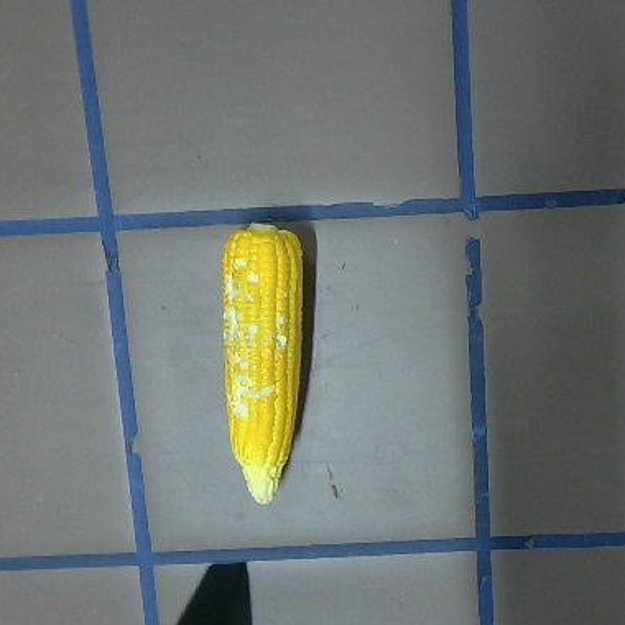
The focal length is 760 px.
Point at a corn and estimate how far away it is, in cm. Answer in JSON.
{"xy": [260, 255], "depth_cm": 45.8}
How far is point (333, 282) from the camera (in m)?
0.50
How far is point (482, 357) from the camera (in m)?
0.51
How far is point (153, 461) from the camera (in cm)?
52.5
